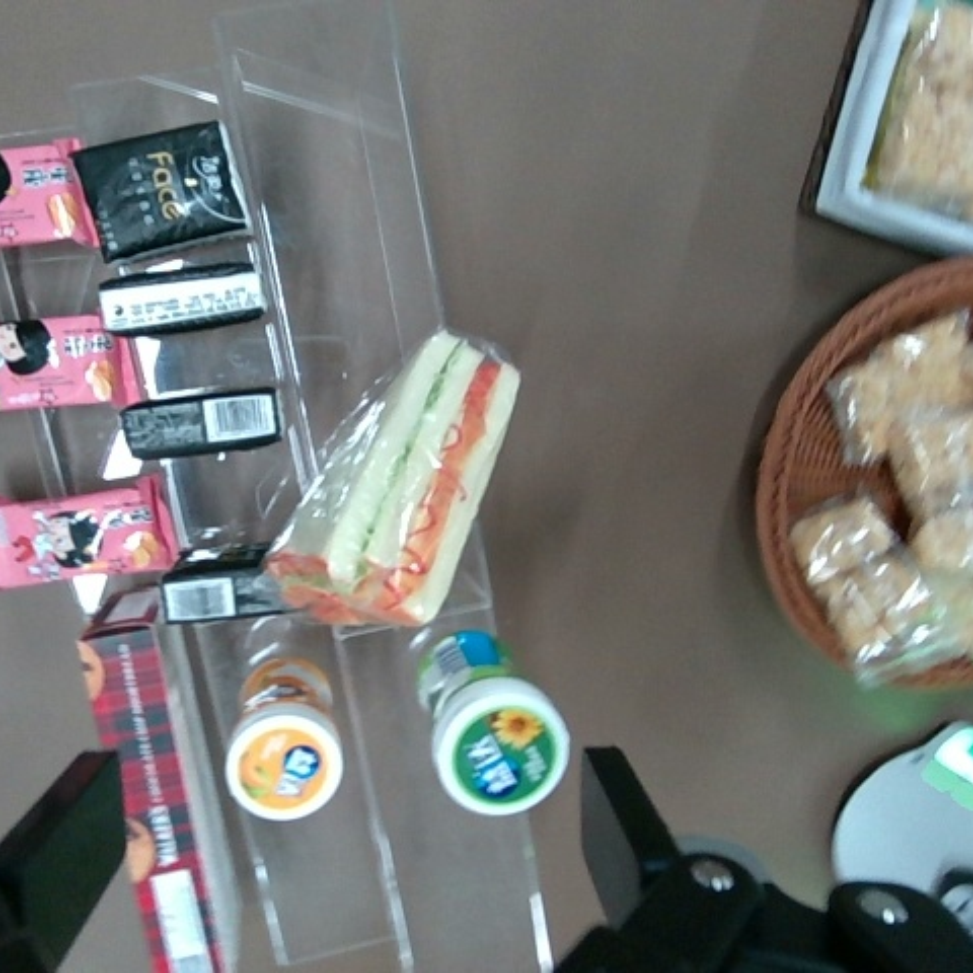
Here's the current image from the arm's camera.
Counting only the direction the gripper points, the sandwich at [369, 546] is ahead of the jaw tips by 124 millimeters.
